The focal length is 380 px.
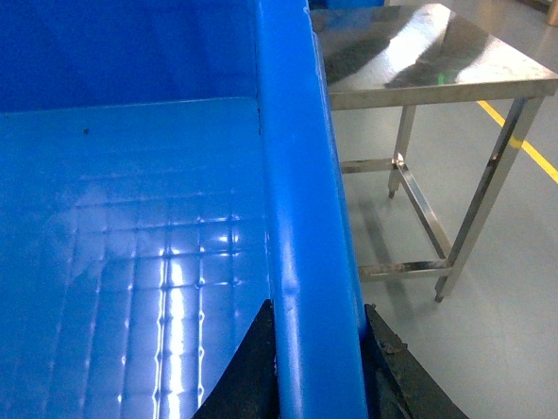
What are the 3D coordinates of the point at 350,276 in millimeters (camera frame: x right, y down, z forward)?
(15, 14, 77)

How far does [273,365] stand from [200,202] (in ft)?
0.651

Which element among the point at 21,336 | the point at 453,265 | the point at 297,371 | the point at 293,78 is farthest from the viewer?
the point at 453,265

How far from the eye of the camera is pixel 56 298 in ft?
0.761

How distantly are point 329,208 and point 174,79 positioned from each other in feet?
0.749

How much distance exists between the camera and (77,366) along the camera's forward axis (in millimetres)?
215

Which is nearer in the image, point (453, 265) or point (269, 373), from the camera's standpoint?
point (269, 373)

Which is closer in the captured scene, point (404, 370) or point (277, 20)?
point (404, 370)

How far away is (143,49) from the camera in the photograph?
0.858 feet

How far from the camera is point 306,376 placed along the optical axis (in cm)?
6.7

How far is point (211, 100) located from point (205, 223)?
0.314ft

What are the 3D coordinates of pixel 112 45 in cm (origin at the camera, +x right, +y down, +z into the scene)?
(-11.4, -11.2, 26.0)

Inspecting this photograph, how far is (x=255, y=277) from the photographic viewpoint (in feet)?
0.780

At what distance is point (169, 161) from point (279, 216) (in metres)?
0.209

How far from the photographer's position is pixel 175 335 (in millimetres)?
223

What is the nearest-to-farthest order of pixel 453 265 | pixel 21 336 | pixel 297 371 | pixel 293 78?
pixel 297 371, pixel 293 78, pixel 21 336, pixel 453 265

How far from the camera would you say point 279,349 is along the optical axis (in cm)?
7.1

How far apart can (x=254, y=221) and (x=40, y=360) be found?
152 mm

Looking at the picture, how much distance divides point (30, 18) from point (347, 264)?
0.936 feet

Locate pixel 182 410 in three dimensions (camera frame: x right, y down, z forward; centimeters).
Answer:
(-5.3, 11.1, 20.4)

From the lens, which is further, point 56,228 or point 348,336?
point 56,228

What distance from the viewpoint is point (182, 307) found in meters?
0.230

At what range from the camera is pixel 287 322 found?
7.2cm
